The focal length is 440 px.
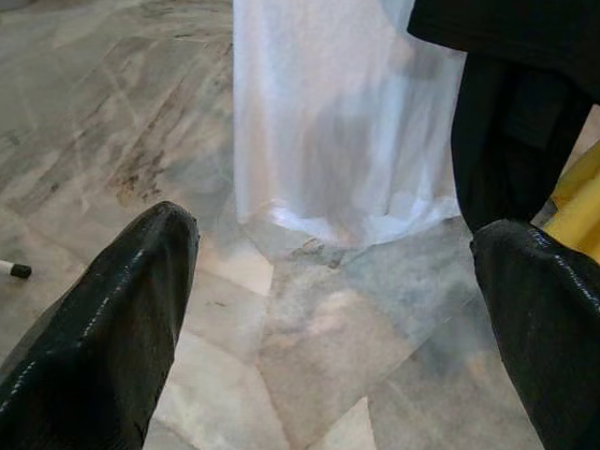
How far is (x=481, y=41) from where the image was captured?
0.39 metres

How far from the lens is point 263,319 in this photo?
2.762 ft

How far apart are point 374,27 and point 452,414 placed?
60.8 centimetres

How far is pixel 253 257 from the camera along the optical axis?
929 millimetres

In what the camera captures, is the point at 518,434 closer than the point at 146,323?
No

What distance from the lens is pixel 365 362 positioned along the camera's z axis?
780 millimetres

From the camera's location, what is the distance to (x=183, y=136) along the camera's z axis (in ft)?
3.85

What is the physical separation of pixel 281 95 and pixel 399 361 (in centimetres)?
50.4

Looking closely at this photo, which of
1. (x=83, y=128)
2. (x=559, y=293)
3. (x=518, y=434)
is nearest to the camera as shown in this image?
(x=559, y=293)

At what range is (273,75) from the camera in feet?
1.85

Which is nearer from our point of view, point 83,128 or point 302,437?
point 302,437

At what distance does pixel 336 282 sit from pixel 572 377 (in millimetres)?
819

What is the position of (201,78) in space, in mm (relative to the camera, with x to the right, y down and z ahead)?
(-304, -451, 1344)

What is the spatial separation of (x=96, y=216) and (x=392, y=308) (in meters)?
0.70

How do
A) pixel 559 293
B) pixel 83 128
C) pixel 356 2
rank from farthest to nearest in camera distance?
1. pixel 83 128
2. pixel 356 2
3. pixel 559 293

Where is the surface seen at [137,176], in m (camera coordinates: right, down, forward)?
(-0.405, -0.121, 1.090)

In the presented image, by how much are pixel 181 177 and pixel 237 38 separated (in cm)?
60.8

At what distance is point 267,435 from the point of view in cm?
71.7

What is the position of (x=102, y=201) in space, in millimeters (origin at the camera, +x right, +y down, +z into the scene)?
(-473, -57, 1046)

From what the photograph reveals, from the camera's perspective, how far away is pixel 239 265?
91.8 centimetres

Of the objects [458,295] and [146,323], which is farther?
[458,295]

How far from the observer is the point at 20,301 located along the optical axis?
35.16 inches

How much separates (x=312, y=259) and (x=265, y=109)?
1.315 ft
